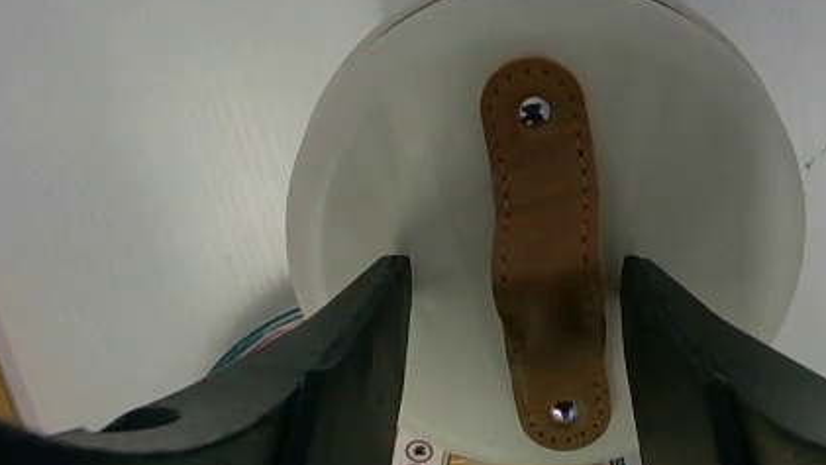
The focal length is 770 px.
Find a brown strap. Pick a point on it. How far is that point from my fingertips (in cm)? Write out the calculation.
Where the fingertips would meet: pixel (512, 273), depth ≈ 14.9 cm
Brown strap: pixel (546, 244), depth ≈ 14.1 cm
Ahead = object depth - fingertip depth = 14.1 - 14.9 = -0.8 cm
Right of the fingertips ≈ 0.6 cm
Down from the fingertips ≈ -0.6 cm
Distance = √(ahead² + right² + down²) = √((-0.8)² + 0.6² + (-0.6)²) = 1.2 cm
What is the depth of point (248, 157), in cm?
31.6
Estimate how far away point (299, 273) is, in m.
0.155
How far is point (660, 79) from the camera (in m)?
0.139
